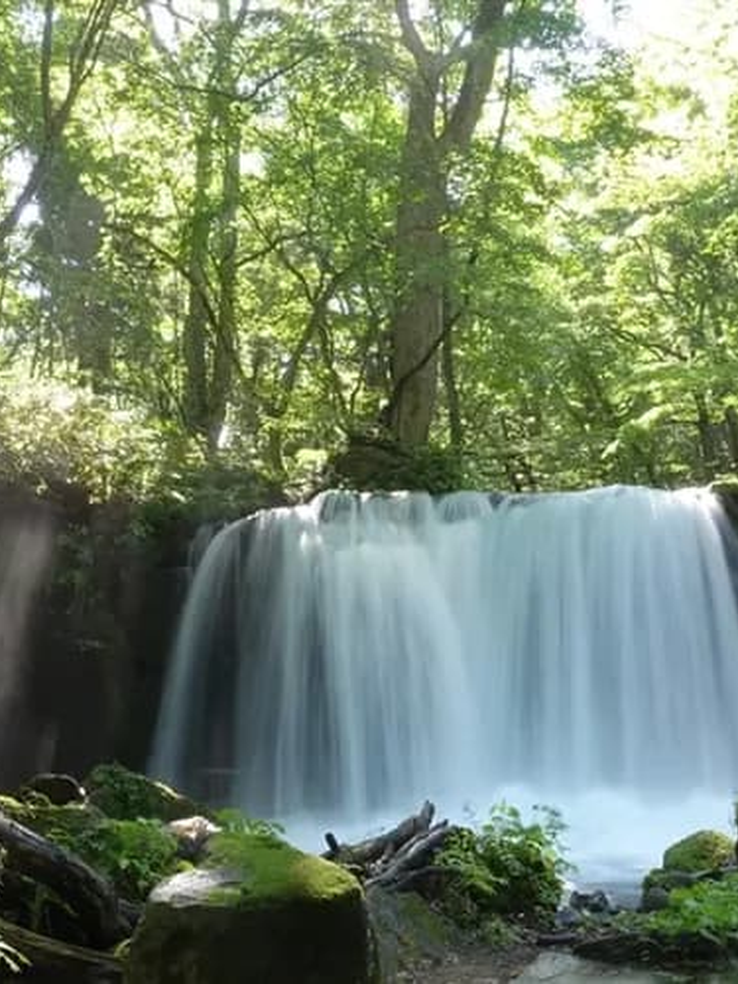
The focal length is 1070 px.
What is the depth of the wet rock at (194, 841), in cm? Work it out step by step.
Edge pixels: (166, 828), (220, 828)
Real size: about 28.7 cm
Size in the image = 220 - 166 = 54 px
Depth = focal length * real size / size in the image = 1070 * 28.7 / 54 = 568.7 cm
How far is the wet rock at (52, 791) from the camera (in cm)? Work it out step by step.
Edge pixels: (25, 789), (86, 789)
Real size: about 34.8 cm
Size in the image = 86 - 25 = 61 px
Depth = focal length * real size / size in the image = 1070 * 34.8 / 61 = 610.4 cm
